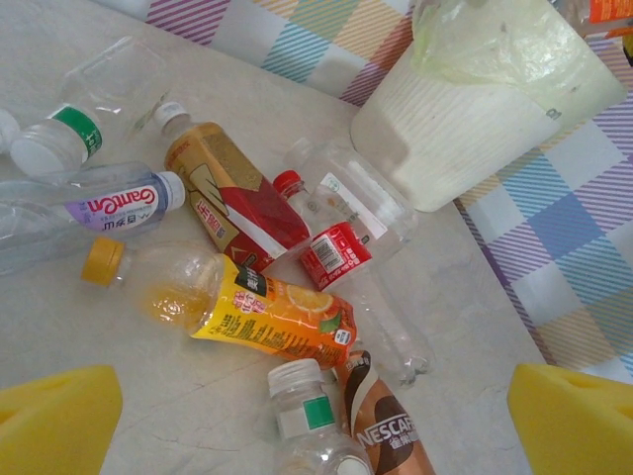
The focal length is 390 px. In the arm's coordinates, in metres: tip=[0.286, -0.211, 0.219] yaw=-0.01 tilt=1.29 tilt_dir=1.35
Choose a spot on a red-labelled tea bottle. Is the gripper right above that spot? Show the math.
Red-labelled tea bottle: pixel (232, 197)
Where the gripper would land: below the picture
Error right in the picture ≈ 0.015 m
Error up in the picture ≈ 0.207 m
Picture right, in the arm's axes = (cos(yaw), sin(yaw)) = (cos(-0.01), sin(-0.01)) = (1.000, -0.010)
Picture up, in the arm's axes = (-sin(yaw), cos(yaw)) = (0.010, 1.000)
Move = error right * picture right + error up * picture up = 0.015 * (1.000, -0.010) + 0.207 * (0.010, 1.000) = (0.017, 0.207) m
Goal = tip + move = (0.286, -0.211) + (0.017, 0.207) = (0.303, -0.004) m
Distance to move = sqrt(0.017^2 + 0.207^2) = 0.208 m
Lined up (within 0.02 m)? 0.208 >= 0.02, so no
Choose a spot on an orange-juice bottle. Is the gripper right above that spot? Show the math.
Orange-juice bottle: pixel (266, 313)
Where the gripper would land: below the picture
Error right in the picture ≈ 0.059 m
Error up in the picture ≈ 0.116 m
Picture right, in the arm's axes = (cos(yaw), sin(yaw)) = (cos(-0.01), sin(-0.01)) = (1.000, -0.010)
Picture up, in the arm's axes = (-sin(yaw), cos(yaw)) = (0.010, 1.000)
Move = error right * picture right + error up * picture up = 0.059 * (1.000, -0.010) + 0.116 * (0.010, 1.000) = (0.060, 0.115) m
Goal = tip + move = (0.286, -0.211) + (0.060, 0.115) = (0.346, -0.096) m
Distance to move = sqrt(0.060^2 + 0.115^2) = 0.130 m
Lined up (within 0.02 m)? 0.130 >= 0.02, so no
